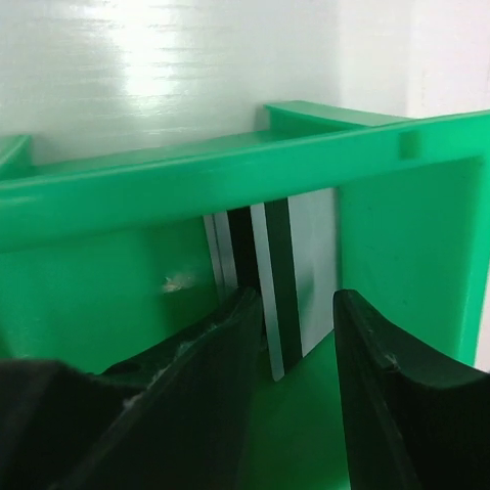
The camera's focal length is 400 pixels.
[request] Does the green bin seen at (409, 235) appear on the left or right relative to the tool tip?
[reply] right
[request] find the forward offset of the green bin seen at (409, 235) from the fingertips along the tool axis
Report lengths in millimetres. No need to be exact. Just the number.
[reply] 10
